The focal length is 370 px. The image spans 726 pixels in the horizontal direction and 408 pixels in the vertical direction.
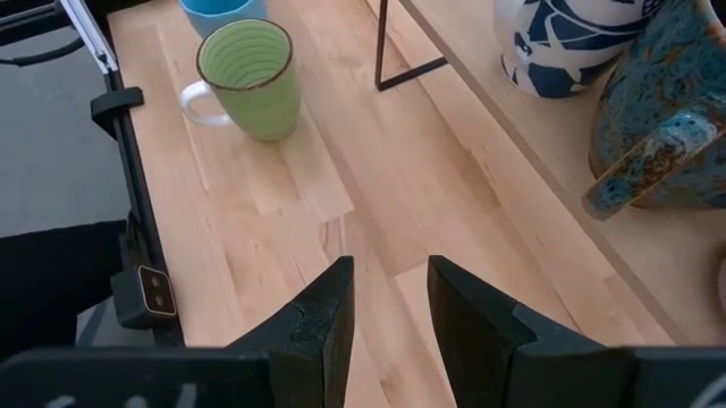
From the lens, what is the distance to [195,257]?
373 millimetres

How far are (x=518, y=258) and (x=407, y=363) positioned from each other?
0.486ft

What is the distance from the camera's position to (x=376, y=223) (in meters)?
0.379

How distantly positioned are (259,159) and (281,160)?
0.026m

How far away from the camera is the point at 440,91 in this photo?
17.41 inches

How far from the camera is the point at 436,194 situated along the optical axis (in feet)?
1.281

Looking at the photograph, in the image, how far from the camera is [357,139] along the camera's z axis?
42.0 cm

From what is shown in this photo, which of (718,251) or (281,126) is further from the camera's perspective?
(281,126)

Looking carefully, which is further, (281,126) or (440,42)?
(281,126)

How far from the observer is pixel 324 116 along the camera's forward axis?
1.426 feet

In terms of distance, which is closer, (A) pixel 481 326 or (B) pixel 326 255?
(A) pixel 481 326

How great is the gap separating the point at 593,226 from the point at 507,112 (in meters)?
0.091

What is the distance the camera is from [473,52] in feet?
0.892

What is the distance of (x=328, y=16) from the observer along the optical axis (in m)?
0.499

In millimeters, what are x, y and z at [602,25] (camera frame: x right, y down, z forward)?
(124, -92, 185)

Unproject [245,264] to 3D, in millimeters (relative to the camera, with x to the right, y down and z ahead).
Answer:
(-115, 58, 368)

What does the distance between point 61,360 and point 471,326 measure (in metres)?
0.066
